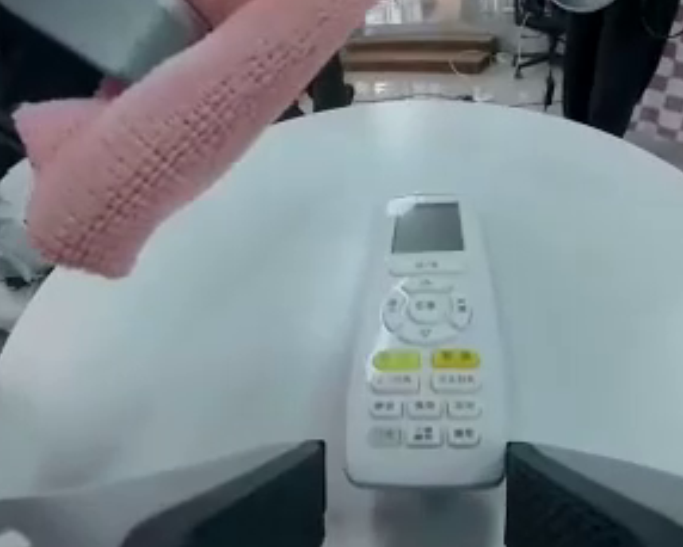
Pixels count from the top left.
point-to-point distance the remote control seen at (423, 347)–point (223, 392) (mm) ... 96
point-to-point distance point (325, 175)–point (614, 369) (mm) ... 239
point-to-point distance point (230, 252)–point (366, 58) (mm) ... 3251
